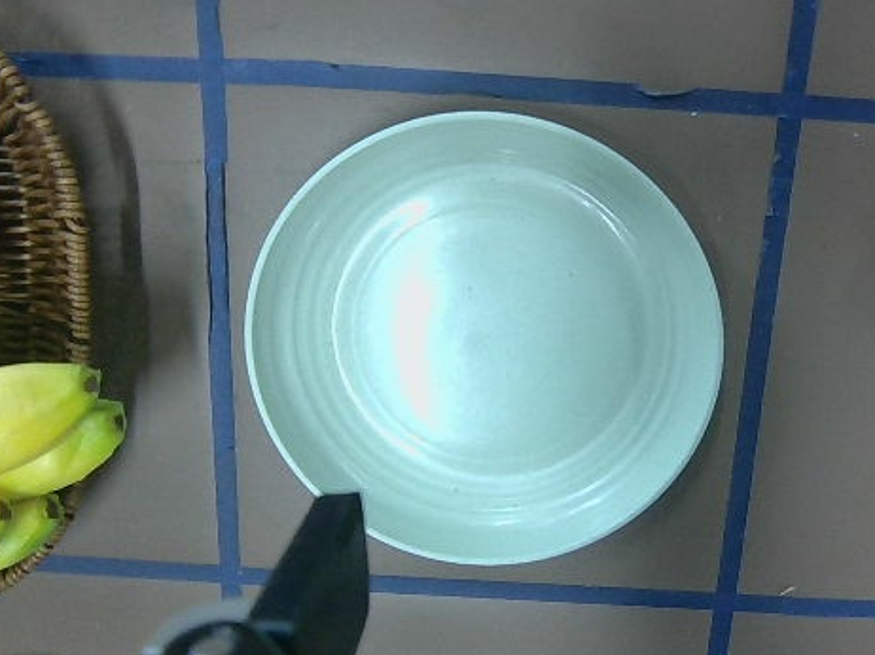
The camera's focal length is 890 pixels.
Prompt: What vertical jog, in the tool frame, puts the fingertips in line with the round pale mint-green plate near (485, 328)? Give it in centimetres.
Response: Shift 2.2 centimetres down.

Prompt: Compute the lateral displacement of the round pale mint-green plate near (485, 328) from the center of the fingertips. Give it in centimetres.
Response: About 5.2 centimetres left, I think.

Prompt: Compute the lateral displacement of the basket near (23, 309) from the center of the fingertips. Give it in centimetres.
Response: About 25.1 centimetres left, I think.

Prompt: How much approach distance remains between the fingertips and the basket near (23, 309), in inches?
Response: Approximately 8.6 inches.

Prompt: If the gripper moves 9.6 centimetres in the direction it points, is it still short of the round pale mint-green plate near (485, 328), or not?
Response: yes

